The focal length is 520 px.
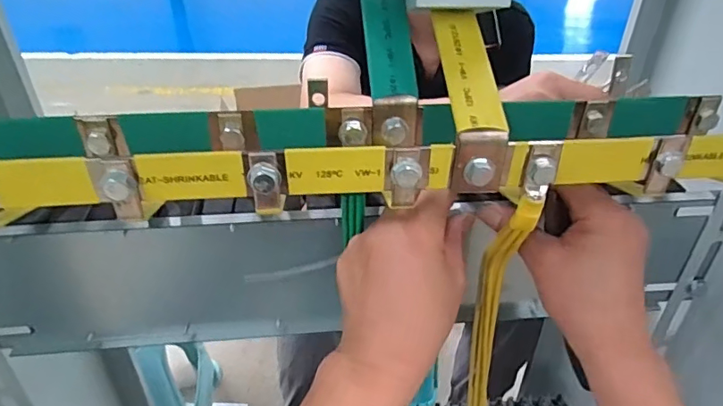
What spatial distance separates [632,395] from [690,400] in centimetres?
29.2

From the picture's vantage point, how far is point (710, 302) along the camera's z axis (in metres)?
0.487

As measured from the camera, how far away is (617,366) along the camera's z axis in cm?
30.9

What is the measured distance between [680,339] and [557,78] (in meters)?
0.313

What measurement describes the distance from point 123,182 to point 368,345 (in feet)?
0.567

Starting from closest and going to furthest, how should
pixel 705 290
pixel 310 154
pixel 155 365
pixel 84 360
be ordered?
pixel 310 154
pixel 705 290
pixel 84 360
pixel 155 365

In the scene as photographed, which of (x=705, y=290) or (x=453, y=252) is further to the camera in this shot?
(x=705, y=290)

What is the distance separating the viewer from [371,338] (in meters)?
0.325

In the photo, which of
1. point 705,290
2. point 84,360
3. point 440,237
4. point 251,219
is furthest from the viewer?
point 84,360

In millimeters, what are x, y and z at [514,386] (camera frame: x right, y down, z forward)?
(259, 312, 872)

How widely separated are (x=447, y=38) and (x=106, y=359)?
0.675 meters

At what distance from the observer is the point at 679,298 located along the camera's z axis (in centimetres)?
49.2

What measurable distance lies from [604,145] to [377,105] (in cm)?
14.1

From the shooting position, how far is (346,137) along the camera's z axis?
0.337 m

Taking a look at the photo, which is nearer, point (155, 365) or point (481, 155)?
point (481, 155)

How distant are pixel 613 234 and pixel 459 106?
135 mm

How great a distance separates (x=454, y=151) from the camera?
0.991 ft

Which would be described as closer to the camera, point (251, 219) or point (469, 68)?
point (469, 68)

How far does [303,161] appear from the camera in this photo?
0.298 m

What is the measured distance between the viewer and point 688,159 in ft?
1.035

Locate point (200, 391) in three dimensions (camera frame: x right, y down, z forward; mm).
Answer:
(-373, 437, 1202)

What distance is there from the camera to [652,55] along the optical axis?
1.858 ft

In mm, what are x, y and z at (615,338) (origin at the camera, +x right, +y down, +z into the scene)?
(155, 83, 313)
